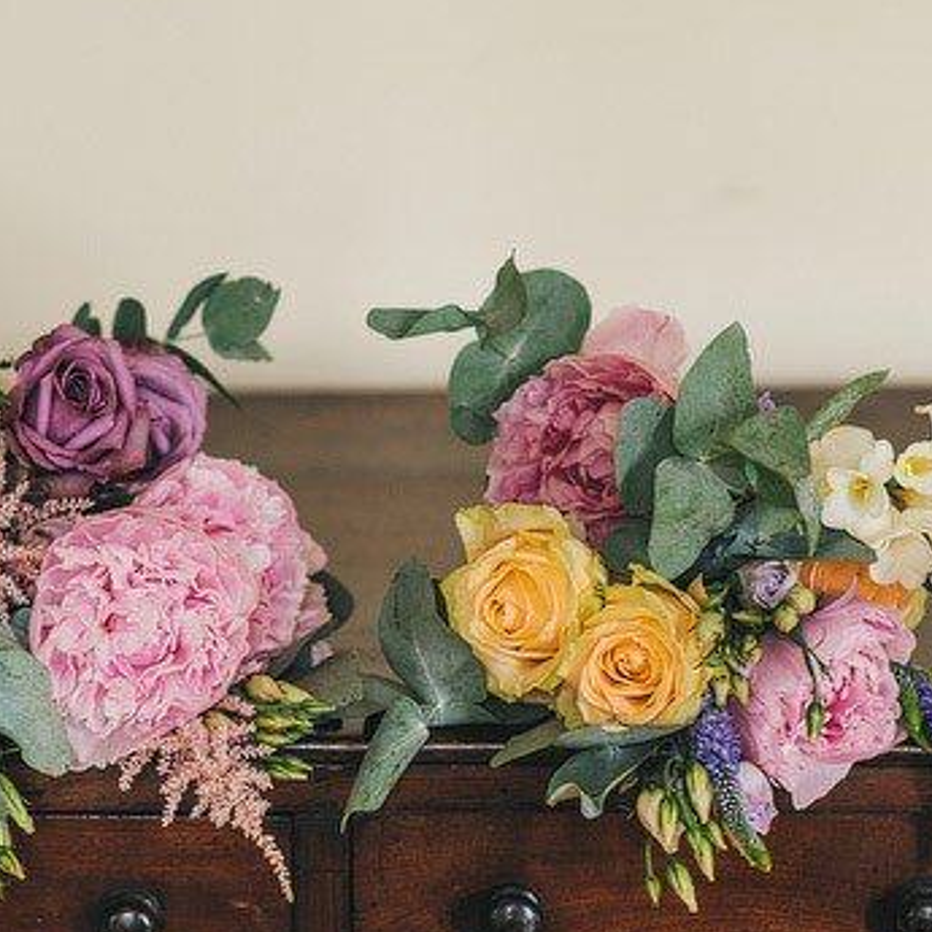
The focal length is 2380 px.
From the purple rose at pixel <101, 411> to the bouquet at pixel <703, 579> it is 29.1 cm.
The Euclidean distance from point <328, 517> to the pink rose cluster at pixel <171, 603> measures 28.3 cm.
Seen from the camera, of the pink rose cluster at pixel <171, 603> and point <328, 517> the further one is point <328, 517>.
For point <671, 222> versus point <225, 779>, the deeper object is point <671, 222>.
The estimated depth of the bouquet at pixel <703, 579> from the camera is 108.7 cm.
